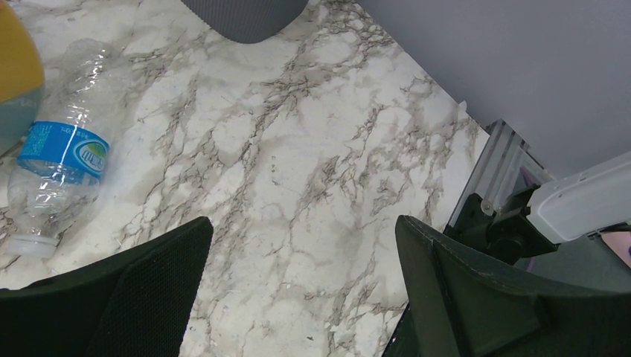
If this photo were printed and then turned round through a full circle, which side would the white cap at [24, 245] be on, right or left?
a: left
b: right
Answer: a
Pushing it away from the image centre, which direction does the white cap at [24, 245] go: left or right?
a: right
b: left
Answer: b
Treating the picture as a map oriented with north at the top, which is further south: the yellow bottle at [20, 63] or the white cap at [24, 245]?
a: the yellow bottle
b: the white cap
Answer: b
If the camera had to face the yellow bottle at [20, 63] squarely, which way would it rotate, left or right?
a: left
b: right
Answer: a
